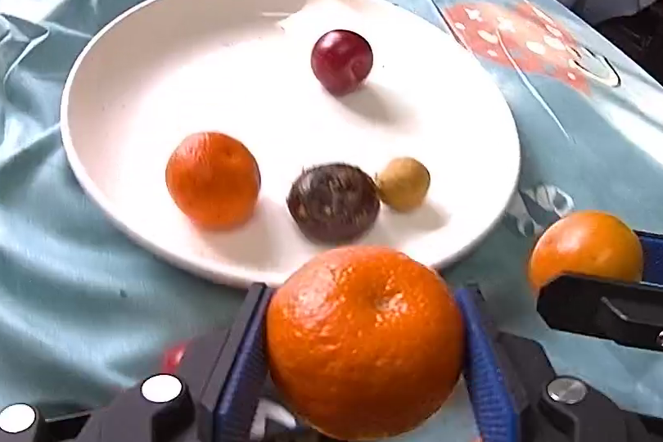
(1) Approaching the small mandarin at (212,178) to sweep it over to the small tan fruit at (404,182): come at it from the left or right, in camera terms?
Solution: left
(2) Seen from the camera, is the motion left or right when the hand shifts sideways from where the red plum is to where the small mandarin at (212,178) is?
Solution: left
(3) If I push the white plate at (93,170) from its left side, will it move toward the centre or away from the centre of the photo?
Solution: toward the centre
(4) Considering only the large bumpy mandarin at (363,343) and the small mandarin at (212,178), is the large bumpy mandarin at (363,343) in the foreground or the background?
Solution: the foreground
